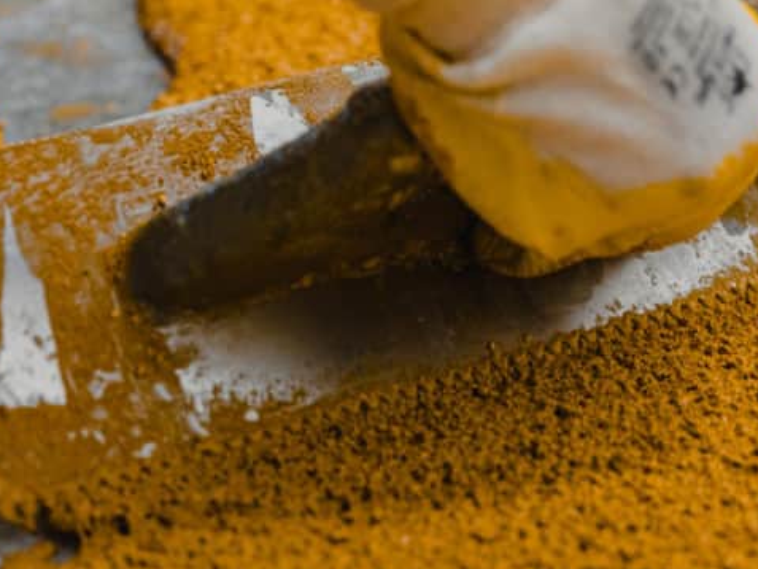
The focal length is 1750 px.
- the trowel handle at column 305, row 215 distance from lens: 0.454 m.
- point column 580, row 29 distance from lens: 0.410 m.
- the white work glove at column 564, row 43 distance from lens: 0.409 m.
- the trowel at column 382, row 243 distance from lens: 0.471 m.
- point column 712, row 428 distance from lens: 0.469 m.
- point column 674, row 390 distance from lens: 0.480 m.
